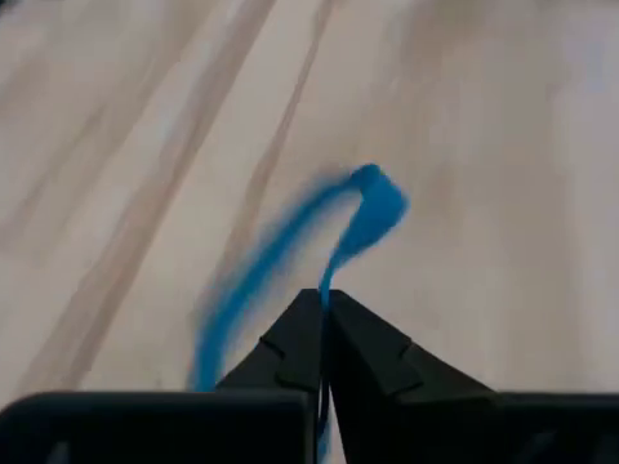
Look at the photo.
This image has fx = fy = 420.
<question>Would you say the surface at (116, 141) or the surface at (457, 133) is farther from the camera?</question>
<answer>surface at (457, 133)</answer>
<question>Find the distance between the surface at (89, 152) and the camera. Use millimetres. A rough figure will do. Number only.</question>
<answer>233</answer>
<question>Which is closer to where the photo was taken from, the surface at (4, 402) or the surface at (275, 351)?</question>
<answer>surface at (275, 351)</answer>
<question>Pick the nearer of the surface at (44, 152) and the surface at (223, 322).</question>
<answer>surface at (223, 322)</answer>
